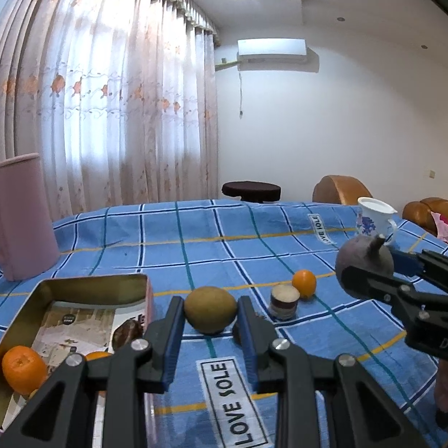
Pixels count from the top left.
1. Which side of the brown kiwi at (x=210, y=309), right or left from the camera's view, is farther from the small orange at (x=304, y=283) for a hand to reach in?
Left.
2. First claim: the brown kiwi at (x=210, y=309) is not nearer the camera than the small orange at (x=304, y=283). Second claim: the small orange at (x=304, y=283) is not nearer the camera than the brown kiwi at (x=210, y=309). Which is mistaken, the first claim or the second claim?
The first claim.
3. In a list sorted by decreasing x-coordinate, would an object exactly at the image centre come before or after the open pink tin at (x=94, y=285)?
Before.
